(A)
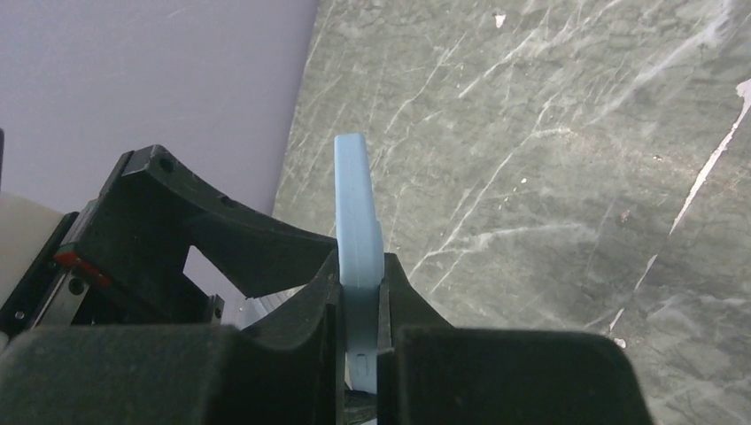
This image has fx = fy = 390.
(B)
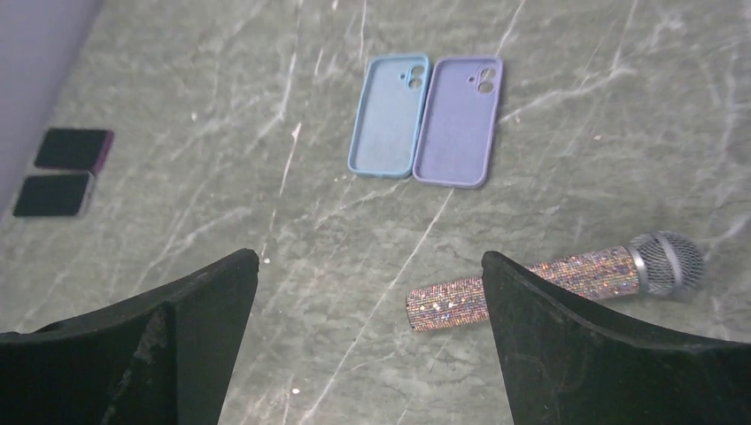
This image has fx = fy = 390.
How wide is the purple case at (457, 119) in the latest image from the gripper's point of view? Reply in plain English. The width of the purple case at (457, 119) in the latest image is 3.0 inches.
